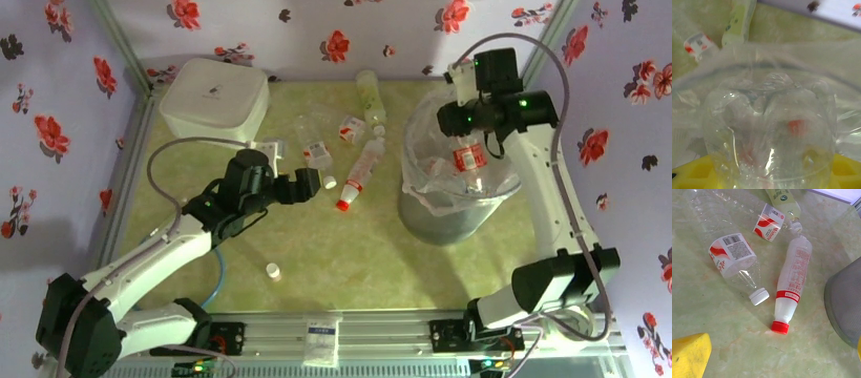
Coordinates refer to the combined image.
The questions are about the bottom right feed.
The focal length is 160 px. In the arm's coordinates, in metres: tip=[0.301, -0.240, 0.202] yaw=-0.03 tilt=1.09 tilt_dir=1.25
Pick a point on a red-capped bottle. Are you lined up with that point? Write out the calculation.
Red-capped bottle: at (790, 283)
Where the gripper would land if lowered vertically: (726, 352)
Gap right in the picture ≈ 0.086 m
Gap up in the picture ≈ 0.122 m
Picture right, in the arm's axes = (cos(yaw), sin(yaw)) = (cos(-0.03), sin(-0.03)) = (1.000, -0.030)
Picture up, in the arm's axes = (-sin(yaw), cos(yaw)) = (0.030, 1.000)
Move = gap right × picture right + gap up × picture up = 0.086 × (1.000, -0.030) + 0.122 × (0.030, 1.000) = (0.090, 0.119) m
Target = tip + move = (0.301, -0.240) + (0.090, 0.119) = (0.391, -0.121) m
Distance to move = √(0.090² + 0.119²) = 0.149 m
Lined up (within 0.02 m)? 0.149 ≥ 0.02, so no
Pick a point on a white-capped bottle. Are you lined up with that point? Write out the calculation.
White-capped bottle: at (733, 258)
Where the gripper would land if lowered vertically: (726, 352)
Gap right in the picture ≈ -0.026 m, after correcting for the viewing angle (in raw pixels, the point is right of the landing spot)
Gap up in the picture ≈ 0.130 m
Picture right, in the arm's axes = (cos(yaw), sin(yaw)) = (cos(-0.03), sin(-0.03)) = (1.000, -0.030)
Picture up, in the arm's axes = (-sin(yaw), cos(yaw)) = (0.030, 1.000)
Move = gap right × picture right + gap up × picture up = -0.026 × (1.000, -0.030) + 0.130 × (0.030, 1.000) = (-0.022, 0.131) m
Target = tip + move = (0.301, -0.240) + (-0.022, 0.131) = (0.279, -0.109) m
Distance to move = √((-0.022)² + 0.131²) = 0.133 m
Lined up (within 0.02 m)? 0.133 ≥ 0.02, so no
